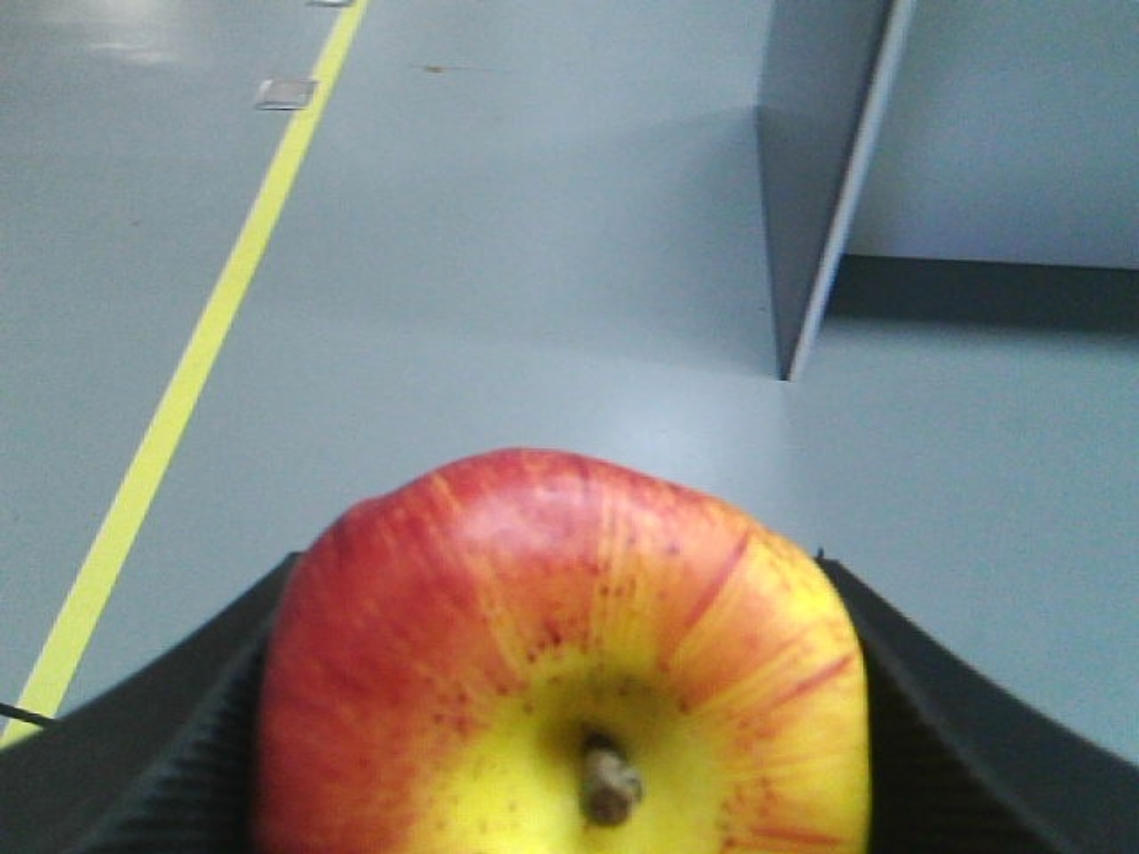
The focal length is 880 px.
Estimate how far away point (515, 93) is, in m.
2.01
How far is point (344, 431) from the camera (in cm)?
142.1
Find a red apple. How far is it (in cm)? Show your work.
Pixel: (540, 650)
Edge pixels: (269, 652), (858, 652)
Size in the image = 858 - 269 = 589 px
Physical size ≈ 6.3 cm
Depth = focal length · physical size / size in the image = 880 · 6.3 / 589 = 9.4 cm
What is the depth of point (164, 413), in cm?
146.5
